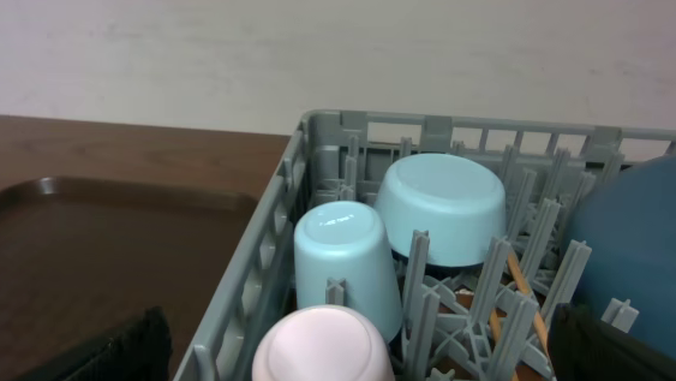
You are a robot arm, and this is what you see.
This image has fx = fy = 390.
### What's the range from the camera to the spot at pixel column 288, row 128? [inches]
24.6 inches

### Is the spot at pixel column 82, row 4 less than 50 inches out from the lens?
Yes

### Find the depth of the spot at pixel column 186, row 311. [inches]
12.2 inches

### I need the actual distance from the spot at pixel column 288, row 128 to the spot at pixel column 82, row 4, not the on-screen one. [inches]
13.5 inches

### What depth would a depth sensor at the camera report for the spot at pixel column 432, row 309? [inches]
8.4 inches

